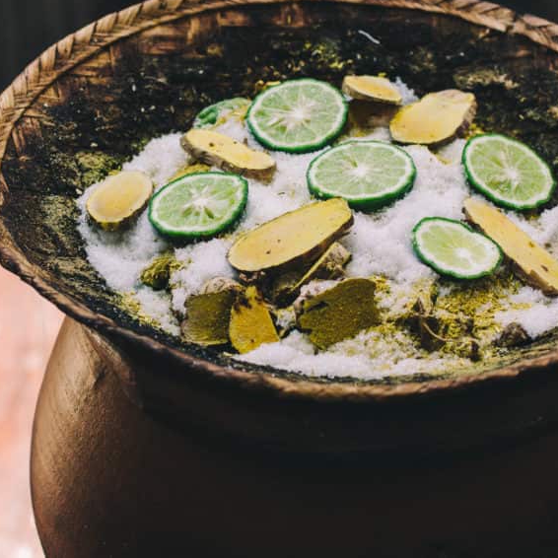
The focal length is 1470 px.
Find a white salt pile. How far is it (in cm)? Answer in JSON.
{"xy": [366, 249], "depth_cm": 60.3}
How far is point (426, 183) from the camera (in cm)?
63.6
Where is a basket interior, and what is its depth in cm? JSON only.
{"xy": [336, 47], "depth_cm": 69.7}
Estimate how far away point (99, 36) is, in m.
0.660
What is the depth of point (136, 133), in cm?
67.3
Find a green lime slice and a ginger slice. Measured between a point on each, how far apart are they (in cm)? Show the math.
Green lime slice: at (361, 174), depth ≈ 62.6 cm
Ginger slice: at (291, 237), depth ≈ 59.4 cm
Gap in the image plane ≈ 4.2 cm
Depth gap = 62.6 - 59.4 = 3.2 cm
Distance = √(gap in the image plane² + depth gap²) = √(4.2² + 3.2²) = 5.3 cm
